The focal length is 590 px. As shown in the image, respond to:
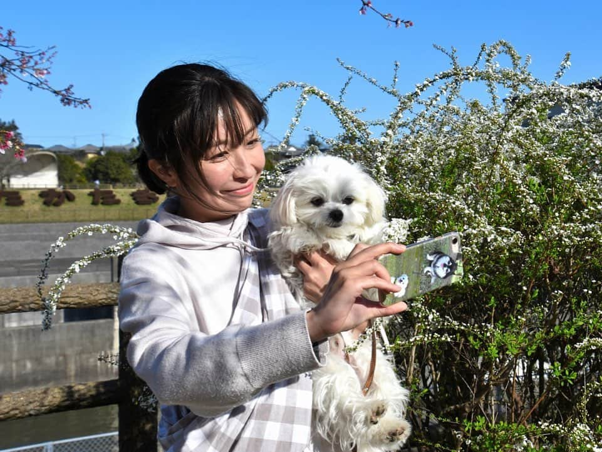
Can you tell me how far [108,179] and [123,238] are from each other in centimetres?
5990

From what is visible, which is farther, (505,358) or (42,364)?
(42,364)

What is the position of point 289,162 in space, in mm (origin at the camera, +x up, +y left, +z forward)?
(330, 62, 3070)

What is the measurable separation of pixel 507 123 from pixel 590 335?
3.35ft

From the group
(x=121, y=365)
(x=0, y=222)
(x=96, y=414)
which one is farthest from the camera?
(x=0, y=222)

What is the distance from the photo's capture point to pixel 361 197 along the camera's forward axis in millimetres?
2162

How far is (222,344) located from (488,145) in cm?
204

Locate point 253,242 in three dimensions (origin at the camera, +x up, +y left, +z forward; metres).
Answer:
(-0.05, 0.15, 1.88)

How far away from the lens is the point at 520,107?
2633 mm

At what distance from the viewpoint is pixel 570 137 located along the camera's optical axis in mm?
3039

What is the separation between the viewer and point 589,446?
7.23 ft

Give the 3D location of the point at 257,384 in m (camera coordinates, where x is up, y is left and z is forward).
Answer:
(-0.30, 0.08, 1.14)

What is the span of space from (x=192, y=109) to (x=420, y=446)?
219 cm

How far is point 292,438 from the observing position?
1.48 metres

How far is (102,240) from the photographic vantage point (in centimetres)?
3041

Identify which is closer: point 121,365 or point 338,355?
point 338,355

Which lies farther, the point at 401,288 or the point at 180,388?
the point at 401,288

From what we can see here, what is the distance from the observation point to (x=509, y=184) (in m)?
2.65

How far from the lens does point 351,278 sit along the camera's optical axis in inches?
46.9

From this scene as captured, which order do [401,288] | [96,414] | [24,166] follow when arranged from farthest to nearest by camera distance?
[24,166] → [96,414] → [401,288]

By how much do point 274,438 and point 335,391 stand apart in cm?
50

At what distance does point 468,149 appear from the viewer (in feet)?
9.15

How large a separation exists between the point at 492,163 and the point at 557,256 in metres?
0.49
